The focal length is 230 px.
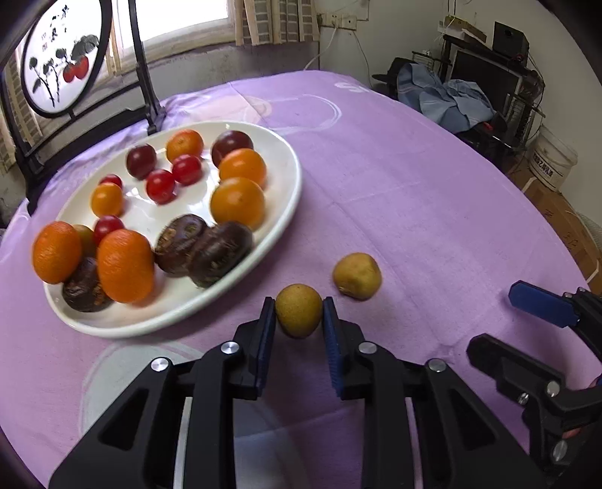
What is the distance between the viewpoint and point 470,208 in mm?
175

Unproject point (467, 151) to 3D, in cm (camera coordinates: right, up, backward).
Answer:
(25.4, 14.5, -25.4)

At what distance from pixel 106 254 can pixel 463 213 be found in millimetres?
272

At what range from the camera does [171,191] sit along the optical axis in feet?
0.585

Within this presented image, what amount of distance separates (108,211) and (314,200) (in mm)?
192

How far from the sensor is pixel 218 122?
23.2cm

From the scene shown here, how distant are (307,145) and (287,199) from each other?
123 mm

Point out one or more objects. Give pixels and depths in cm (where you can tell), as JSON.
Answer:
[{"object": "white oval plate", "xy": [286, 211], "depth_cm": 13.4}, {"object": "small yellow-brown fruit", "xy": [299, 315], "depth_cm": 10.9}, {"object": "white bucket", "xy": [553, 160]}]

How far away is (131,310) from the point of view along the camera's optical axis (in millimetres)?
117

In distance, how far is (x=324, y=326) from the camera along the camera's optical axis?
107mm

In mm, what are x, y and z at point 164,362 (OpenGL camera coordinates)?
(-47, -41, -65)

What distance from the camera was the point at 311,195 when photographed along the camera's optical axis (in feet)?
0.625

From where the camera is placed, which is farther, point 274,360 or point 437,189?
point 437,189

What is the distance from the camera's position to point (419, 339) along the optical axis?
11.5 cm

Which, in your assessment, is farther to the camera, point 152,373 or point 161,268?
point 161,268

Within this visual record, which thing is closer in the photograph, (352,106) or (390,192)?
(390,192)

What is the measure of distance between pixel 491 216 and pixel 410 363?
197mm

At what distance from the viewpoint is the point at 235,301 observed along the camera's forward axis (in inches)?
5.29
